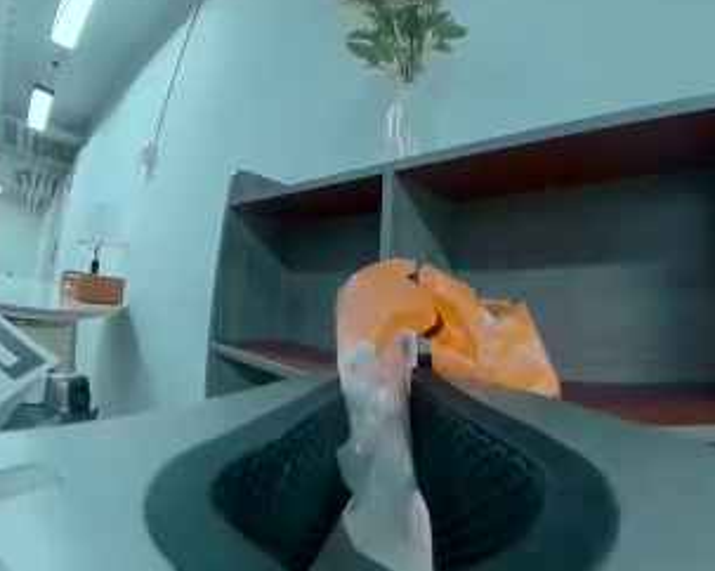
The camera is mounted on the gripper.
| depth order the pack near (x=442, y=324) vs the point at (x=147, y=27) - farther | the point at (x=147, y=27) |
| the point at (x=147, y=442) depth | 6.6 centimeters |
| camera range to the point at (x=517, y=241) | 36.7 centimeters |
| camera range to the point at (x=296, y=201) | 46.9 centimeters |
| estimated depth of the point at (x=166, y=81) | 137.0 centimeters |
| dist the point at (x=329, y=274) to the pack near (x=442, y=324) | 44.6 centimeters |
